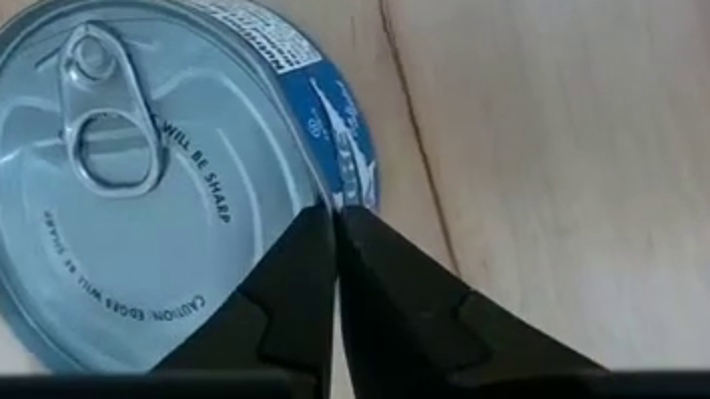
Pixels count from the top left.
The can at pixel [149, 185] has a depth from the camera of 11.5 cm.
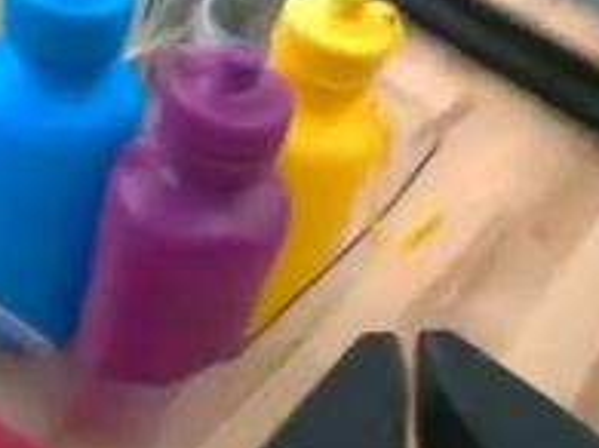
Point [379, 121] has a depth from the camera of 44.2 cm.
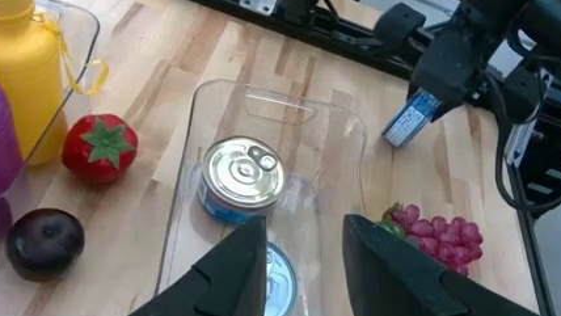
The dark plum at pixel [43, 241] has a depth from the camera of 31.6 cm.
